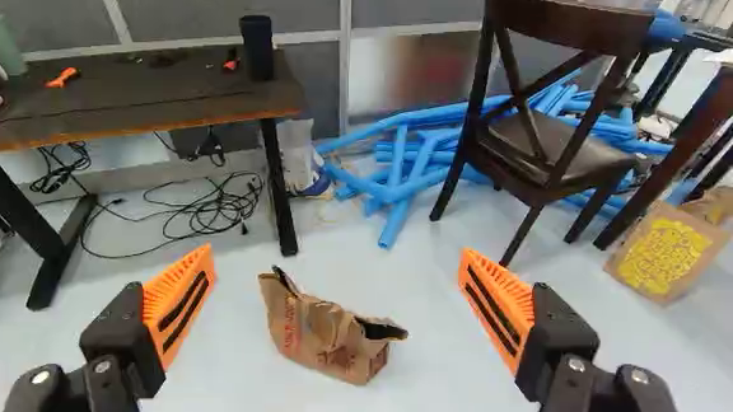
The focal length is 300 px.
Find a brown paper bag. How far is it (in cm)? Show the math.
Pixel: (332, 341)
Edge pixels: (266, 305), (386, 361)
Apparent size = sqrt((386 - 266)^2 + (361 - 305)^2) = 132 px
Actual size: about 37.2 cm
Depth = focal length * actual size / apparent size = 300 * 37.2 / 132 = 84.5 cm
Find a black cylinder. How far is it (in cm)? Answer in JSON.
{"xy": [256, 27], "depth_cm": 81.1}
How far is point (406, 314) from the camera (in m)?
1.038
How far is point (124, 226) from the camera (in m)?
1.333
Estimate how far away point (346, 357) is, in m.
0.839
